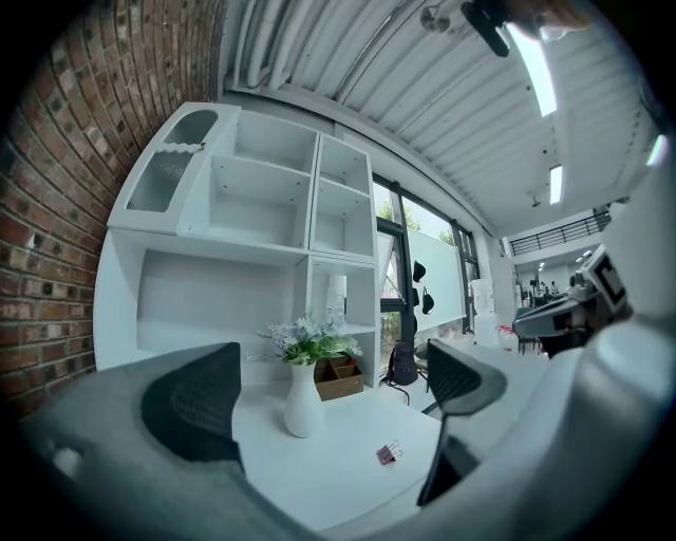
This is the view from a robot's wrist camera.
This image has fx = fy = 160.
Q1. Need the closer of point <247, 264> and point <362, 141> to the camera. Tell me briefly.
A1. Looks like point <247, 264>.

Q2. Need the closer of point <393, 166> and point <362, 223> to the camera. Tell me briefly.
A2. Looks like point <362, 223>.

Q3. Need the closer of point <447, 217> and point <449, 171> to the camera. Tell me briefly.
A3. Looks like point <449, 171>.

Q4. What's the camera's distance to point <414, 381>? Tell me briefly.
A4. About 1.11 m.

